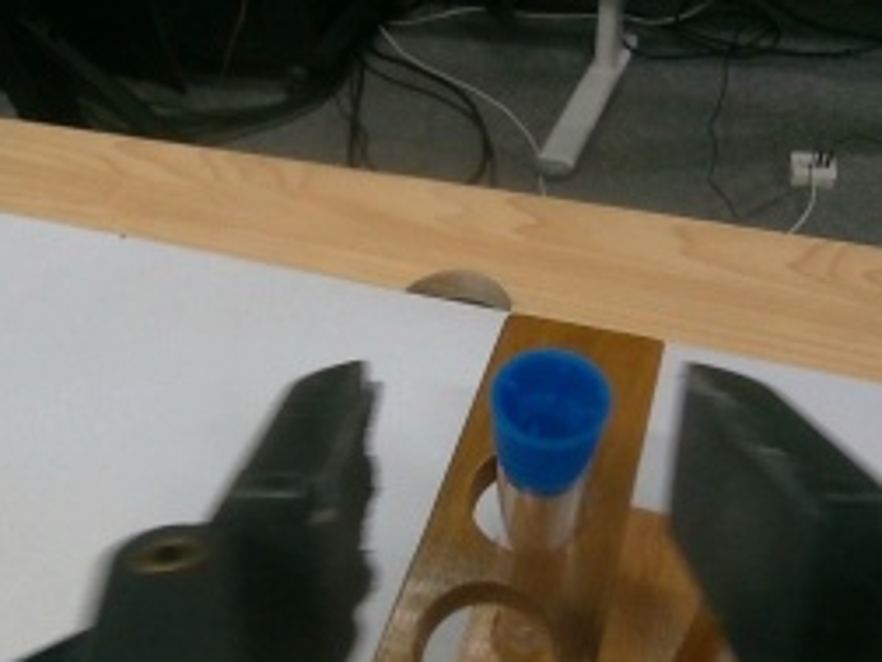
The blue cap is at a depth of 0.106 metres.
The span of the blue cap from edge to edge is 0.015 metres.
